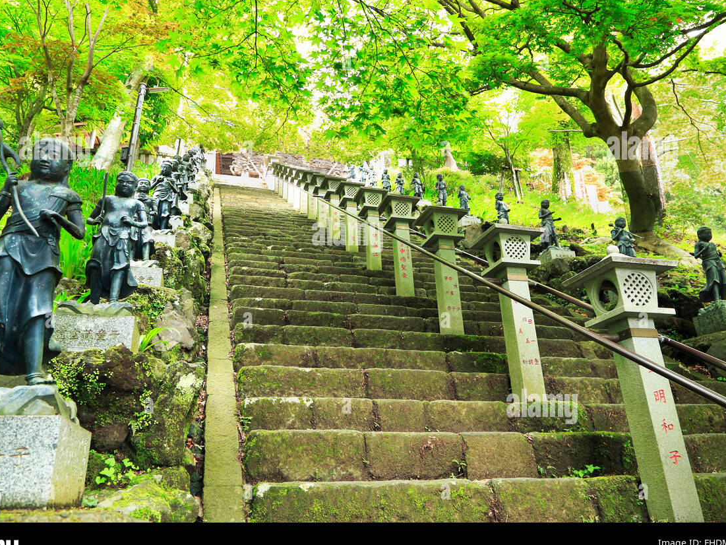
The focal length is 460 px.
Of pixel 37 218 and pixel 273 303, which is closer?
pixel 37 218

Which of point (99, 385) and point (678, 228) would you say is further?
point (678, 228)

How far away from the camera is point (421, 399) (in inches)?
173

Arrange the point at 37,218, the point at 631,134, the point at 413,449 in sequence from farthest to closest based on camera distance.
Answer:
the point at 631,134, the point at 413,449, the point at 37,218

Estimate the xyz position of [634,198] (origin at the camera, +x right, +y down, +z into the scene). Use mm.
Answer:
(5721, -1570, 9940)

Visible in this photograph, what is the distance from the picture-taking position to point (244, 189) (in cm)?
1802

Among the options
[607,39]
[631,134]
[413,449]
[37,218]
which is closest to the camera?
[37,218]

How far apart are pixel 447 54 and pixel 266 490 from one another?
7.65 m

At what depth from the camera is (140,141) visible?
17194mm

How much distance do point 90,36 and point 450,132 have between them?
263 inches

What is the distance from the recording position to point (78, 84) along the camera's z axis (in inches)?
307

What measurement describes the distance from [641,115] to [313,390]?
9.51 meters

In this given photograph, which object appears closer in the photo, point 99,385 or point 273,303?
point 99,385

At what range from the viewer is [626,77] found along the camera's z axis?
8946 millimetres

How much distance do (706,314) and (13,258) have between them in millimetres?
8086

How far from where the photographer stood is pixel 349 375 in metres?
4.34

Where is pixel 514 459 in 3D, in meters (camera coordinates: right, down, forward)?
(1.18, 1.47, 3.70)

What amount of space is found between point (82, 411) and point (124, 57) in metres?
10.4

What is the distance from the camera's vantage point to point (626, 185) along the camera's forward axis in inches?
391

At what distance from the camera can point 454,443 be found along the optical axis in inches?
144

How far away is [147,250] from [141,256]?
107 millimetres

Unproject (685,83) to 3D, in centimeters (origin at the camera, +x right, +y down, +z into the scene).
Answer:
(831, -488, 1216)

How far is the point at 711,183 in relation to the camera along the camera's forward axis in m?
16.6
